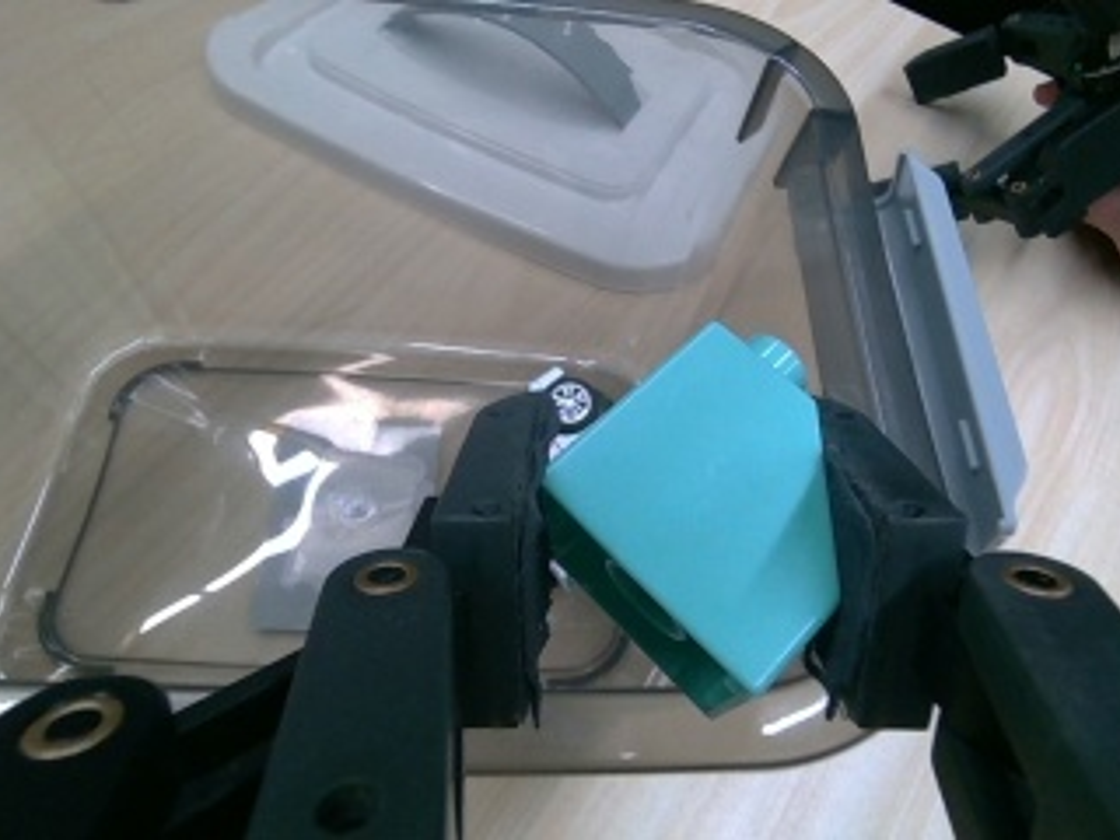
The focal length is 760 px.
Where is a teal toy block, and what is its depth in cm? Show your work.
Position in the image: (684, 491)
Edges: (621, 399), (828, 617)
Size in the image = sqrt((828 - 621)^2 + (617 - 399)^2) = 301 px
Real size: about 3.5 cm
Distance = focal length * real size / size in the image = 760 * 3.5 / 301 = 8.8 cm
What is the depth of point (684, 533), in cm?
8.7
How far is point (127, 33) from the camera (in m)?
0.34
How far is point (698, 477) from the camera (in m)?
0.09
